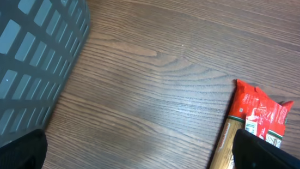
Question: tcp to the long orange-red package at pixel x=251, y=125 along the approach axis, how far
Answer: 130 millimetres

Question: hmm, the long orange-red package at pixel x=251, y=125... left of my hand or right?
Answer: Right

